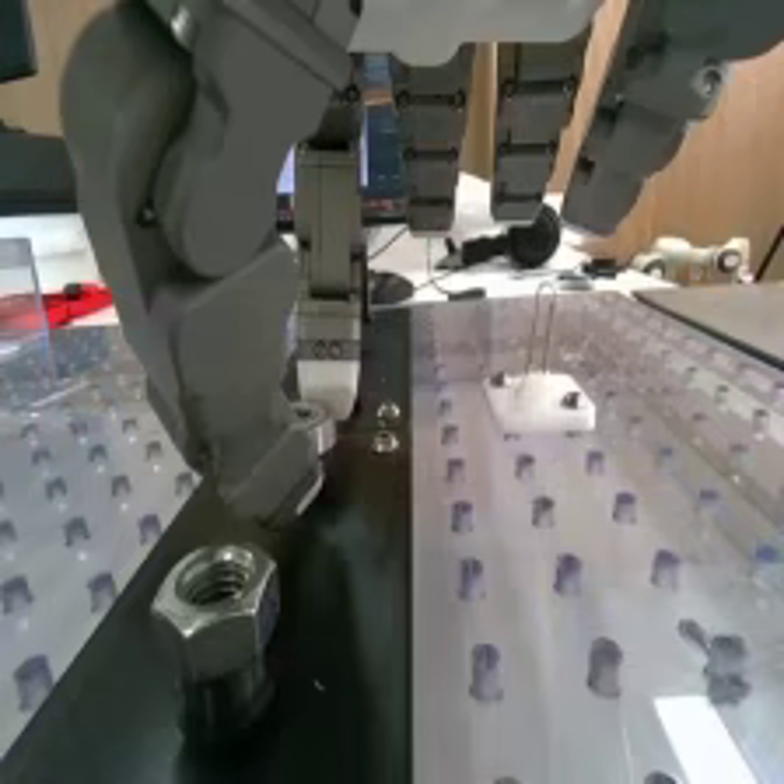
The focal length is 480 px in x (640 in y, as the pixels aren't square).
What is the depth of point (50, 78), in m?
2.438
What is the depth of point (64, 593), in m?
0.125
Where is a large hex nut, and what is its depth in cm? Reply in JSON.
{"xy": [215, 610], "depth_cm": 7.7}
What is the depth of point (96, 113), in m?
0.062
